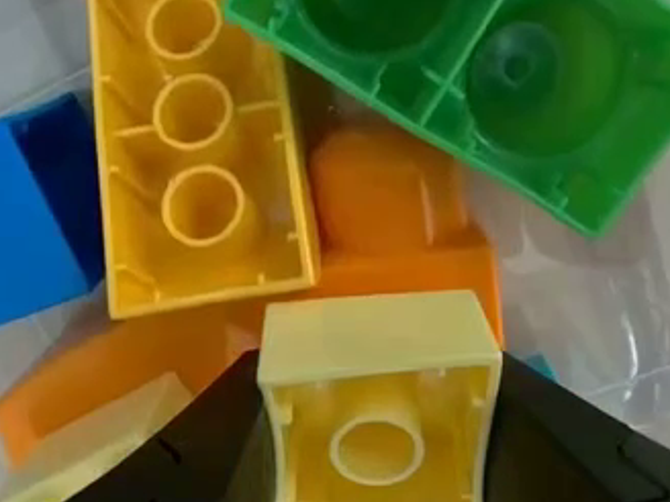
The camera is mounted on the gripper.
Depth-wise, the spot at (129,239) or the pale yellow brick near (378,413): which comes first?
the pale yellow brick near (378,413)
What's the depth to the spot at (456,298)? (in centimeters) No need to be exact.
around 10 centimeters
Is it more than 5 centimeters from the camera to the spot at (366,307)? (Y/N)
Y
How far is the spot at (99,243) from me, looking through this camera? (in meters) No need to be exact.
around 0.12 meters
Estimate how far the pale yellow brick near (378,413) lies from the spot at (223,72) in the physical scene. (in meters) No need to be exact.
around 0.06 meters
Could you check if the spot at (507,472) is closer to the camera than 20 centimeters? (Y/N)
Y
